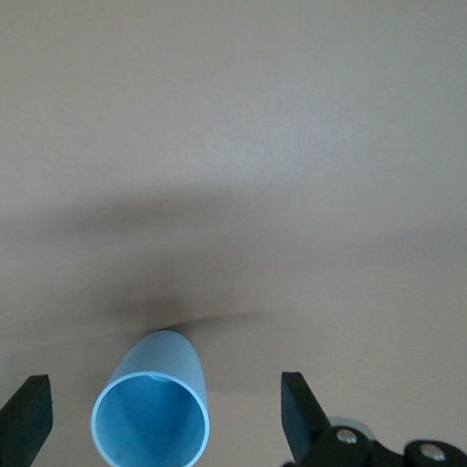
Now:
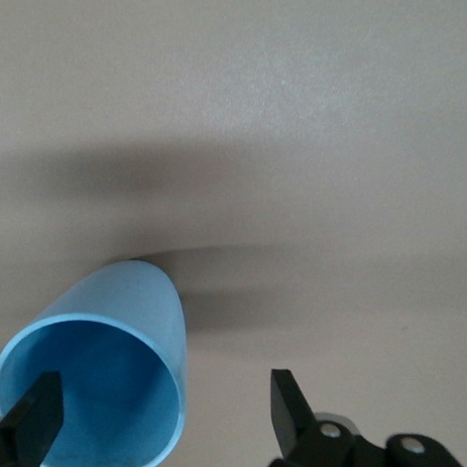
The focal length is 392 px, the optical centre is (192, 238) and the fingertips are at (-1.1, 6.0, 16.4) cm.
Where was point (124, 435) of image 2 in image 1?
[173, 447]
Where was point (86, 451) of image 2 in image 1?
[151, 458]
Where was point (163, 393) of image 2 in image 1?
[194, 419]
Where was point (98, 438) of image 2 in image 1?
[156, 451]
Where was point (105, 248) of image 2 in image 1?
[141, 322]
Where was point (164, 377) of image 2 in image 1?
[194, 409]
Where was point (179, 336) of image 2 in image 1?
[200, 381]
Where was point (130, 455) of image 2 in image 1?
[176, 460]
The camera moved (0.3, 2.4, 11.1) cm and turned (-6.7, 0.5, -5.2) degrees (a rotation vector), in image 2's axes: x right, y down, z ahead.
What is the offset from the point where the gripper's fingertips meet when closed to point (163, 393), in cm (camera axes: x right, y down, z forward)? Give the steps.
In image 1: (194, 419)
Lens distortion: small, but the parallax is too slight for a reliable depth
Depth by eye: about 18.6 cm
Right of the camera = (x - centre x) * depth / focal length = (163 - 192) * 18.6 / 392 = -1.4 cm
Down from the camera = (y - centre y) * depth / focal length = (393 - 238) * 18.6 / 392 = 7.4 cm
From the fingertips = (right, down, depth) - fingertips = (-1.4, 7.4, 18.6) - (-1.1, 6.0, 16.4) = (-0.3, 1.4, 2.2) cm
Between the fingers? no
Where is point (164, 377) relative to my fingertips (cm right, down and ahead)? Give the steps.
In image 1: (194, 409)
Lens distortion: small, but the parallax is too slight for a reliable depth
Depth by eye: about 19.9 cm
Right of the camera = (x - centre x) * depth / focal length = (164 - 192) * 19.9 / 392 = -1.4 cm
Down from the camera = (y - centre y) * depth / focal length = (377 - 238) * 19.9 / 392 = 7.1 cm
From the fingertips = (right, down, depth) - fingertips = (-1.4, 7.1, 19.9) - (-1.1, 6.0, 16.4) = (-0.3, 1.1, 3.5) cm
Between the fingers? no
